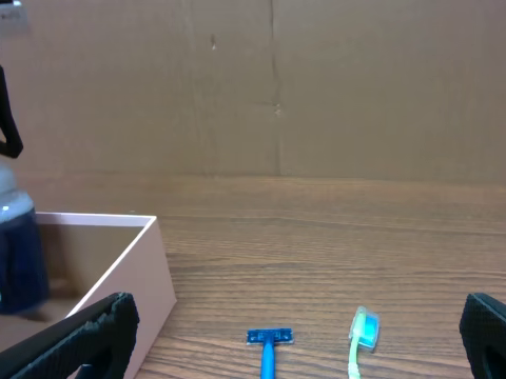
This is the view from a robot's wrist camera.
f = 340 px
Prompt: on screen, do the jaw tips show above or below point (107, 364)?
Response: Above

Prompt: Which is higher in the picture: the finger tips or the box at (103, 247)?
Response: The box at (103, 247)

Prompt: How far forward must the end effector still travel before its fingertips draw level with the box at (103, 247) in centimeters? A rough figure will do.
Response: 21 centimeters

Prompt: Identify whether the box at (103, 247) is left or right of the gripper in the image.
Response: Left

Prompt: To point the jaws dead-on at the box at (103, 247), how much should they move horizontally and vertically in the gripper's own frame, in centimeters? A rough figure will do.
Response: Left 19 centimeters, then down 12 centimeters

